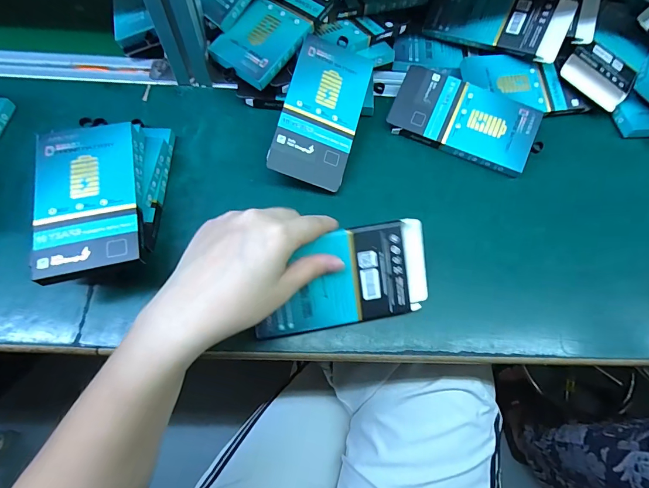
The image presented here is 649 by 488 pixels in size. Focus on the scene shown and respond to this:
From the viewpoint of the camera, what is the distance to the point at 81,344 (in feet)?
0.96

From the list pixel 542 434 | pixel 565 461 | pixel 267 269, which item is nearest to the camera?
pixel 267 269

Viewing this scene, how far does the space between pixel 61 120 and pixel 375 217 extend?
0.37 meters

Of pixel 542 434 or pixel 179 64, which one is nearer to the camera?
pixel 179 64

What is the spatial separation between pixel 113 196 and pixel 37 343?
13.7 cm

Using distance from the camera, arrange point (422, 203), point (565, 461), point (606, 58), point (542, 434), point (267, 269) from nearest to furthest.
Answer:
point (267, 269)
point (422, 203)
point (606, 58)
point (565, 461)
point (542, 434)

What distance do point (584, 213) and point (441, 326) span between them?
0.20 meters

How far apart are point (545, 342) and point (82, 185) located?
1.374ft

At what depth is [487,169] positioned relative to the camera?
15.08 inches

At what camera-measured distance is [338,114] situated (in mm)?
363

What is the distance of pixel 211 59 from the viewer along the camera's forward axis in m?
0.39

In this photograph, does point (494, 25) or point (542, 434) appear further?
point (542, 434)

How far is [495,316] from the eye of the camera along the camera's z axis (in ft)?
1.05

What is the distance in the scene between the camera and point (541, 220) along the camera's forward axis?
360mm

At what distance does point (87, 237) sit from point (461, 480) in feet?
1.40

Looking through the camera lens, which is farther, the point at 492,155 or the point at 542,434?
the point at 542,434

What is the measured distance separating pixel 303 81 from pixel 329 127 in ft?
0.17

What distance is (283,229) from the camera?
236 millimetres

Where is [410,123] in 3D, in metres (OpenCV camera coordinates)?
(0.094, -0.132, 0.386)

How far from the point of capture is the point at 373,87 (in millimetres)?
410

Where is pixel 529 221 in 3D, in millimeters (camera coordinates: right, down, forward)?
(210, -23, 360)

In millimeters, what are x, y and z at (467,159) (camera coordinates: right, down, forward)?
(157, -92, 384)

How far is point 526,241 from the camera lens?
1.156 ft
